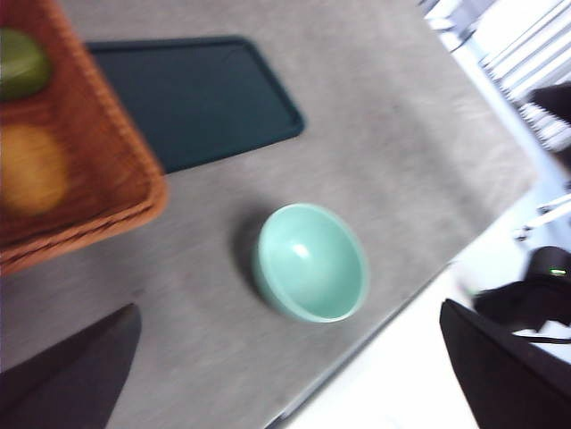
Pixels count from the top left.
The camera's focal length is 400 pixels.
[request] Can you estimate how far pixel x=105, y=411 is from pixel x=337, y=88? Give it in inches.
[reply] 24
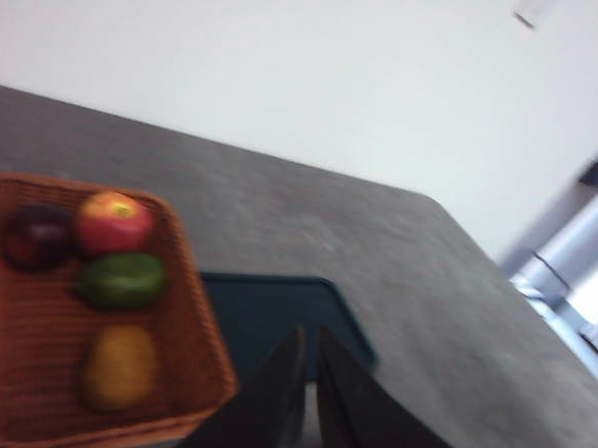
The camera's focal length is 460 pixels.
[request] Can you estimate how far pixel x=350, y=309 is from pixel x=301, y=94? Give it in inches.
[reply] 17
